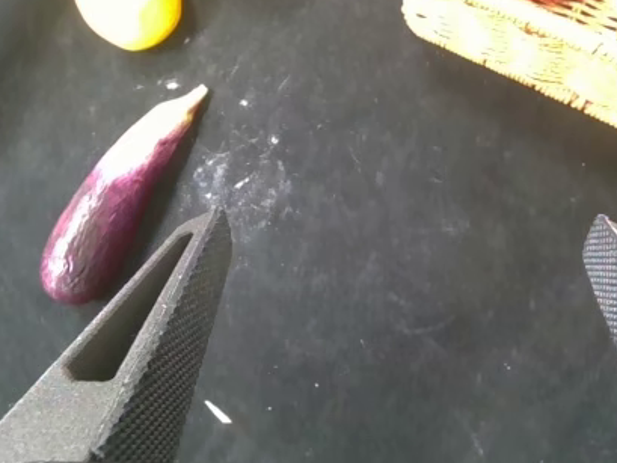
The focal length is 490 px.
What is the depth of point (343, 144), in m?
0.31
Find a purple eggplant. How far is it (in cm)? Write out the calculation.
Position in the image: (119, 196)
Edge pixels: (61, 301), (160, 102)
Apparent span = √((160 - 61)² + (301 - 102)²) = 222 px
Actual span ≈ 14.9 cm
Distance from the camera = focal length × actual span / apparent span = 490 × 14.9 / 222 = 32.9 cm
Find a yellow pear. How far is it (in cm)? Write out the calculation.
Position in the image: (127, 8)
Edge pixels: (80, 14), (181, 14)
Apparent span = 181 - 80 = 101 px
Actual span ≈ 6.7 cm
Distance from the camera = focal length × actual span / apparent span = 490 × 6.7 / 101 = 32.5 cm
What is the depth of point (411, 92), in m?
0.30
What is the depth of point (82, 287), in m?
0.32
